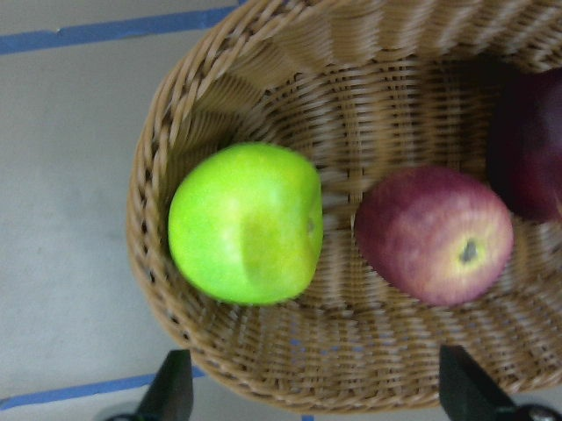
[request] If a scanner moves across this frame left to right, which of the green apple at x=246, y=224 or the speckled red apple at x=435, y=235 gets scanned earlier? Return JSON.
[reply] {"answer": "the green apple"}
[request] If a laser dot intended for the speckled red apple at x=435, y=235 fell on the maroon apple at x=531, y=149, would the dot be off to the left or right of where it should be? Return JSON.
[reply] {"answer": "right"}
[request] If the image is covered over from the bottom upward, is the speckled red apple at x=435, y=235 hidden before the maroon apple at x=531, y=149? Return JSON.
[reply] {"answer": "yes"}
[request] If a laser dot intended for the maroon apple at x=531, y=149 fell on the green apple at x=246, y=224, would the dot be off to the left or right of where it should be? Return JSON.
[reply] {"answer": "left"}
